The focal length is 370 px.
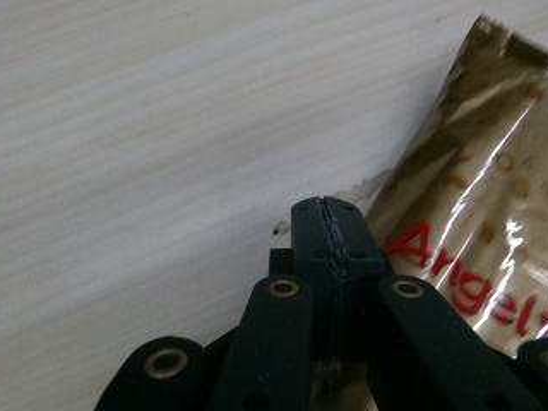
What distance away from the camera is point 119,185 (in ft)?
0.48

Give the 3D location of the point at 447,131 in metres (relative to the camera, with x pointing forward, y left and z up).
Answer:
(0.123, -0.059, 0.025)

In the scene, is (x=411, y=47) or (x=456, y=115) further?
(x=411, y=47)

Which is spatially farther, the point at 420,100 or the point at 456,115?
the point at 420,100

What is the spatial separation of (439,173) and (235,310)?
3.25 inches

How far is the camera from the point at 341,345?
0.08 m

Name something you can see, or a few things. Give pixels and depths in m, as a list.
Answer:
- gold snack packet (528,196): 0.116 m

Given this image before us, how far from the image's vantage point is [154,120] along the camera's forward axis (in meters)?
0.16

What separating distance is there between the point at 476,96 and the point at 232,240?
9.9 cm

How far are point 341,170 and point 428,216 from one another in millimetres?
40

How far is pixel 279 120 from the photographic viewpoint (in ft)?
0.50

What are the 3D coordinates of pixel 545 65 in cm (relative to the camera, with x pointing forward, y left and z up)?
(11.7, -8.9, 4.6)

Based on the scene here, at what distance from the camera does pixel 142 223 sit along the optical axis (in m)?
0.14

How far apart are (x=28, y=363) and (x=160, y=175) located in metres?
0.08

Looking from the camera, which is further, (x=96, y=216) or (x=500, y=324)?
(x=96, y=216)

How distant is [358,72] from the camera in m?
0.16

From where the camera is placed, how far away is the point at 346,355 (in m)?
0.08

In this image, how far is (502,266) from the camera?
112 mm
